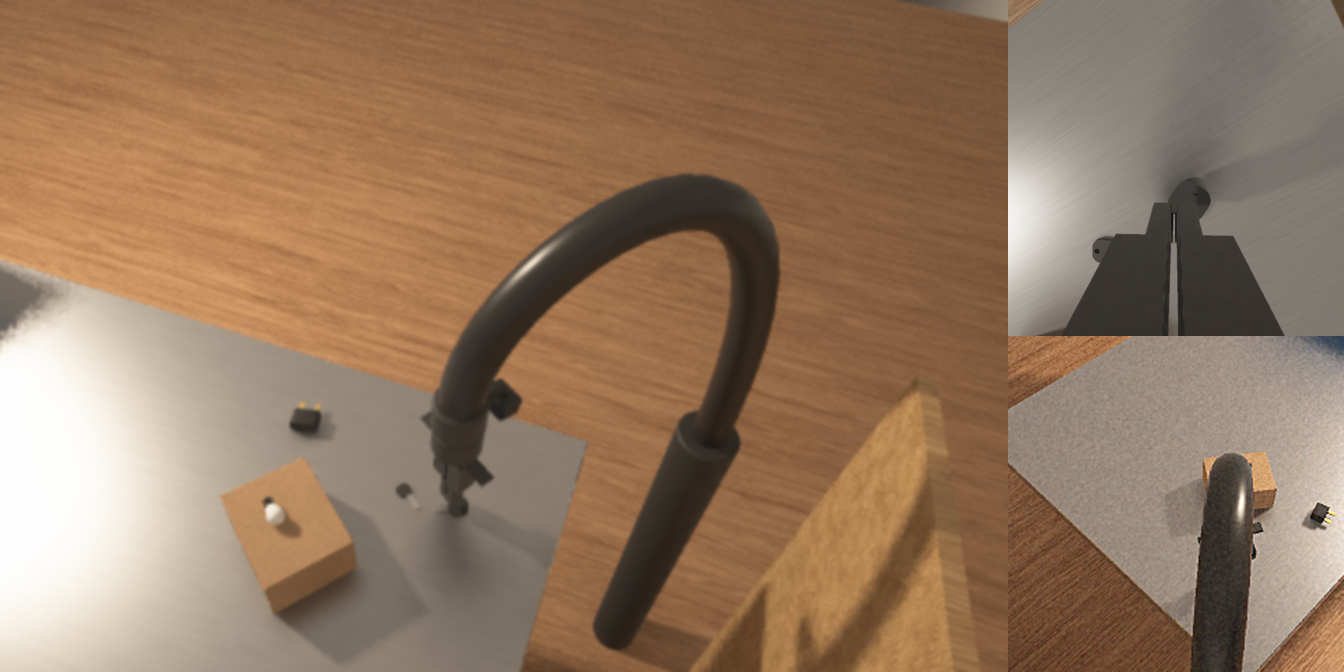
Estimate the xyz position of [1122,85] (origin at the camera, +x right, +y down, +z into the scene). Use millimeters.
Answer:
(-36, -55, 158)

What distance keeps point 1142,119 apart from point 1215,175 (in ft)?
0.203

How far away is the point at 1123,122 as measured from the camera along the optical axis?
0.162 metres

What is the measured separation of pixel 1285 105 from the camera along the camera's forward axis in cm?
15.6

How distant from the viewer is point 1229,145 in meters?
0.162

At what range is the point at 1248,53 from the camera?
15.1 cm

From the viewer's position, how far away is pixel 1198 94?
157mm

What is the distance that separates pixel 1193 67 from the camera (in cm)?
15.4

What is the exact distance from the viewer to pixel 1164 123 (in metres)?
0.161

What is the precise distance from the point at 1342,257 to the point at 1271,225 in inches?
2.10

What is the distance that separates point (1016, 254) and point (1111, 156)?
11.1cm

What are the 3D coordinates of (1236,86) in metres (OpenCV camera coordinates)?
(0.038, -0.052, 0.155)

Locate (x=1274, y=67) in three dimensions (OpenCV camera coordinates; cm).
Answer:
(6.1, -6.2, 15.2)

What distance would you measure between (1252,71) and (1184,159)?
70 millimetres

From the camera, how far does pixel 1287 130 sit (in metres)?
0.158

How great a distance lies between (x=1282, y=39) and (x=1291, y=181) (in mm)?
90

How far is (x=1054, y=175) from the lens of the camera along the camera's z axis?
0.561 feet
